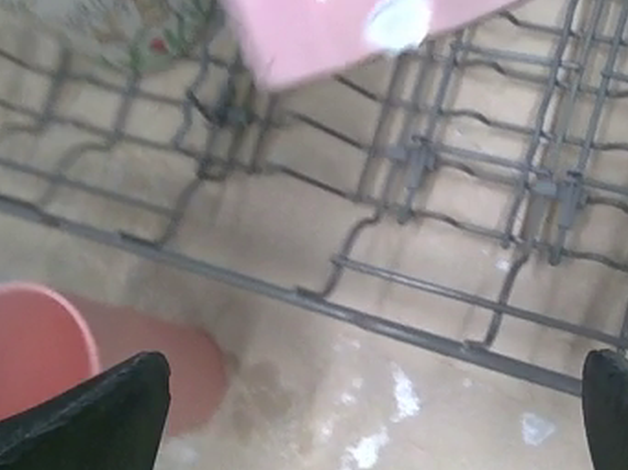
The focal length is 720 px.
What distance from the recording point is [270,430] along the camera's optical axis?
40.4 centimetres

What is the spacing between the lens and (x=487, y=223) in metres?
0.375

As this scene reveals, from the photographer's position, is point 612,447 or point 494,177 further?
point 494,177

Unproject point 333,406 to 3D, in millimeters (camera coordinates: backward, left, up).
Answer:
(-392, -11, -94)

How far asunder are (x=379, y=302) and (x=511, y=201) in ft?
0.297

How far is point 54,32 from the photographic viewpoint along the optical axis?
0.416m

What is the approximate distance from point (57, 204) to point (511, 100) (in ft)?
0.966

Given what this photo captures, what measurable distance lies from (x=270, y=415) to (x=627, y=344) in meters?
0.197

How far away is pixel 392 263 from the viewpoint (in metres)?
0.393

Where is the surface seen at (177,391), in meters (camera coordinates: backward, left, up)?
(-0.362, 0.066, -0.078)

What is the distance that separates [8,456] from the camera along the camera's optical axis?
0.096 m

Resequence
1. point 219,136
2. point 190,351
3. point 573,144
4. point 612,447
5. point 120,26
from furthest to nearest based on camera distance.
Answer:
point 219,136 → point 120,26 → point 190,351 → point 573,144 → point 612,447

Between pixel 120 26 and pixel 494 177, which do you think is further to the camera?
pixel 120 26

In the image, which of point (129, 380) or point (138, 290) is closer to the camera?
point (129, 380)

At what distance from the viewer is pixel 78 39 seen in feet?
1.377

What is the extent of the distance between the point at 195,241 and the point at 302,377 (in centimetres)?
10.6

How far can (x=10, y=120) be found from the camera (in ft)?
1.661

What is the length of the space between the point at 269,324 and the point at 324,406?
5.7cm

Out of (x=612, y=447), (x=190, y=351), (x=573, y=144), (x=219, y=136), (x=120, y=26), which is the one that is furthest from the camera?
(x=219, y=136)

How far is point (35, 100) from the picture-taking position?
19.78 inches

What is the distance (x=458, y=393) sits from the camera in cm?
36.8

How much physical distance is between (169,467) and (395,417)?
0.138 m

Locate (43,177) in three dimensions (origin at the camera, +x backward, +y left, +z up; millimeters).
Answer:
(-444, 157, 34)
